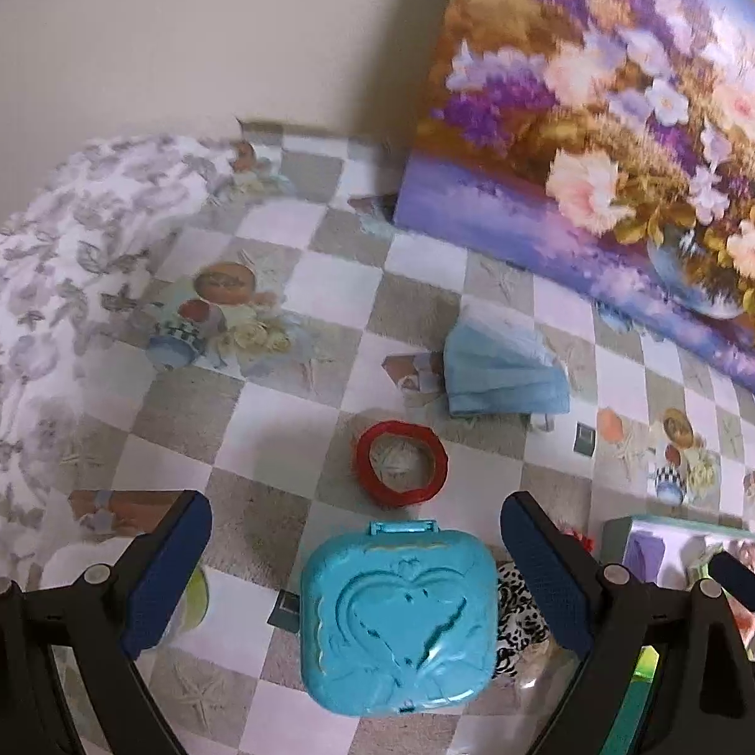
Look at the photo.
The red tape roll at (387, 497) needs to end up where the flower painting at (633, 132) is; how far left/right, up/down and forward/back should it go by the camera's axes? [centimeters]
right: 20.0 centimetres / up: 26.6 centimetres / back: 3.1 centimetres
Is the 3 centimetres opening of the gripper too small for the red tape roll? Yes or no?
yes
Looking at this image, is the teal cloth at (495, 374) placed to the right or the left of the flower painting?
left
